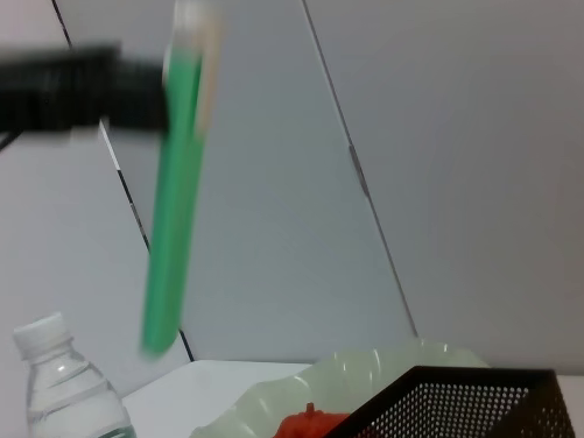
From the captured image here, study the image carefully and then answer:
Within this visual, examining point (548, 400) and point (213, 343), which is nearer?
point (548, 400)

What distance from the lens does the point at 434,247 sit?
596 mm

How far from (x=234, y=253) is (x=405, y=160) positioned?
281 mm

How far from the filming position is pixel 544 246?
523mm

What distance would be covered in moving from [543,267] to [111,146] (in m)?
0.594

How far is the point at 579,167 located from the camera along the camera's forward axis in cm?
48.6

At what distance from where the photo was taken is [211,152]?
77.4 cm

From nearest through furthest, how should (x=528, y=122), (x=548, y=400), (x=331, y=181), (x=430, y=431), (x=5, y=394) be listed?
(x=548, y=400)
(x=430, y=431)
(x=528, y=122)
(x=331, y=181)
(x=5, y=394)

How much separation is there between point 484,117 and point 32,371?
35.8cm

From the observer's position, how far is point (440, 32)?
528 millimetres

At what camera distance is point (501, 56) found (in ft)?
1.640

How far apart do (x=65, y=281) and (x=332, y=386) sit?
0.456m

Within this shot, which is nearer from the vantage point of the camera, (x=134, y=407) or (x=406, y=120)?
(x=406, y=120)

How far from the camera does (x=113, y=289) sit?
2.985ft

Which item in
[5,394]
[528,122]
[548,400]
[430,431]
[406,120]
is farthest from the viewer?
[5,394]

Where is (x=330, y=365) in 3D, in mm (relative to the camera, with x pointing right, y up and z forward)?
(31, -117, 561)

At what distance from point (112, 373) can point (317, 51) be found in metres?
0.508

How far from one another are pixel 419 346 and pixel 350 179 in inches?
7.15

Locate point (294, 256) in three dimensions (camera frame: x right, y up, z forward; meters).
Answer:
(0.002, -0.039, 0.730)

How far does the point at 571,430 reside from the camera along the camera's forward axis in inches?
11.20

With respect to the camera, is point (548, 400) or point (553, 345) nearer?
point (548, 400)

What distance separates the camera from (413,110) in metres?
0.567

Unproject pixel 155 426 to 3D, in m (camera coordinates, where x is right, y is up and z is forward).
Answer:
(-0.144, -0.220, 0.738)
